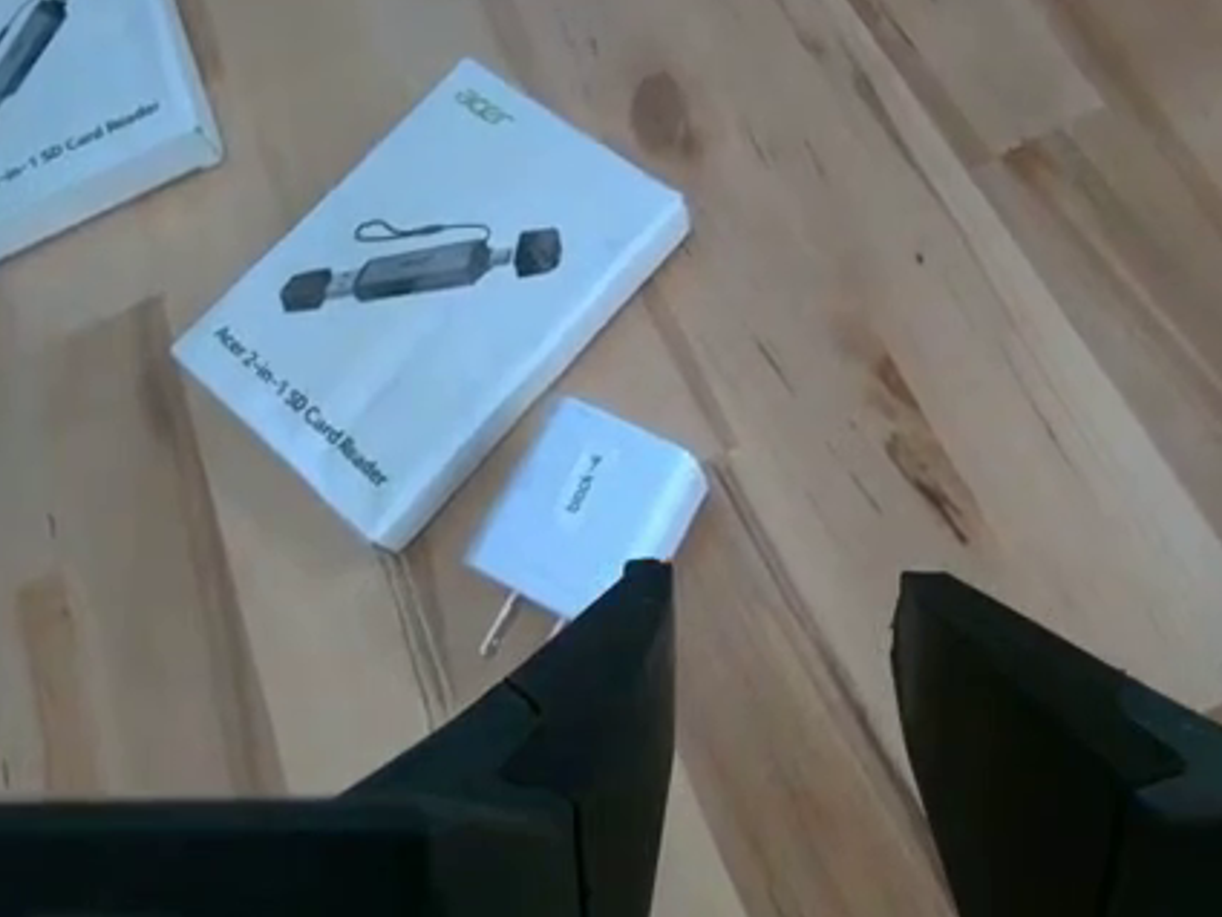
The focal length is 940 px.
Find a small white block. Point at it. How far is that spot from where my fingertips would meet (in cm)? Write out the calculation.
Where the fingertips would meet: pixel (799, 596), depth ≈ 10.9 cm
Small white block: pixel (589, 503), depth ≈ 20.6 cm
Forward = object depth − fingertip depth = 20.6 − 10.9 = 9.7 cm
Right of the fingertips ≈ -3.7 cm
Down from the fingertips ≈ -0.4 cm
Distance = √(forward² + right² + down²) = √(9.7² + (-3.7)² + (-0.4)²) = 10.4 cm
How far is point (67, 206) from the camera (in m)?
0.28
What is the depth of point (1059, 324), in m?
0.23
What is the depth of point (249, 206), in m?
0.28
